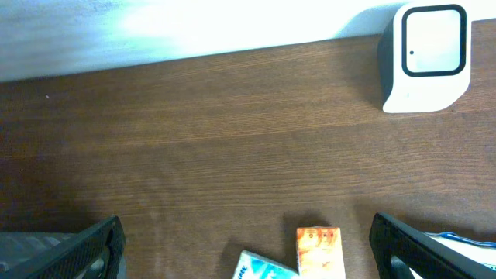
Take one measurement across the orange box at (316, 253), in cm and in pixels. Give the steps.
True size ≈ 5.3 cm
Endpoints: (297, 253), (342, 253)
Apparent size = 342 − 297 = 45 px
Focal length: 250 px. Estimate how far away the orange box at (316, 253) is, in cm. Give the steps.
Distance from the camera = focal length × true size ÷ apparent size = 250 × 5.3 ÷ 45 = 29.4 cm
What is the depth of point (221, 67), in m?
0.423
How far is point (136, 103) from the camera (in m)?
0.422
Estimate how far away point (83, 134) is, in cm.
41.8
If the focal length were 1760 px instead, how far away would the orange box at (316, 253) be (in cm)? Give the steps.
Distance from the camera = focal length × true size ÷ apparent size = 1760 × 5.3 ÷ 45 = 207.3 cm
